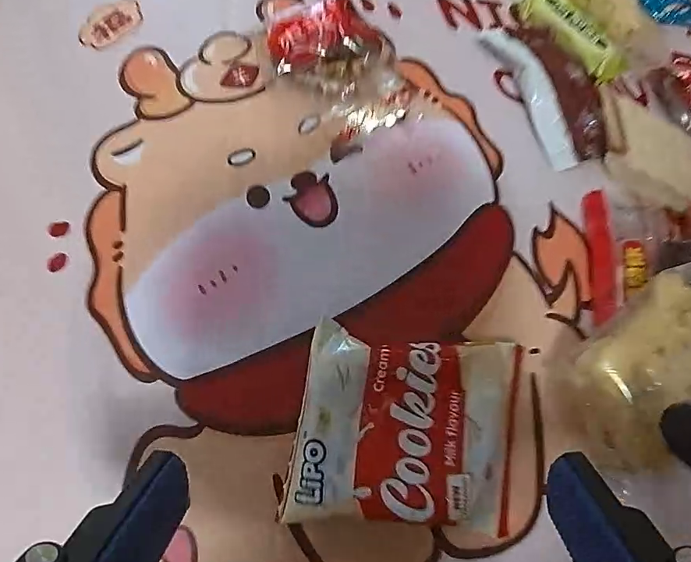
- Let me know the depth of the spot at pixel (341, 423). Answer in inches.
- Roughly 5.5 in.
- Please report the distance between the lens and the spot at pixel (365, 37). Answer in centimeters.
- Roughly 17.4 cm.
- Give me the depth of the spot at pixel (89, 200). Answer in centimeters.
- Roughly 17.0 cm.
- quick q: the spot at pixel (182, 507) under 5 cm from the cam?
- No.
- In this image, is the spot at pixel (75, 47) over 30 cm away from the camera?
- No.
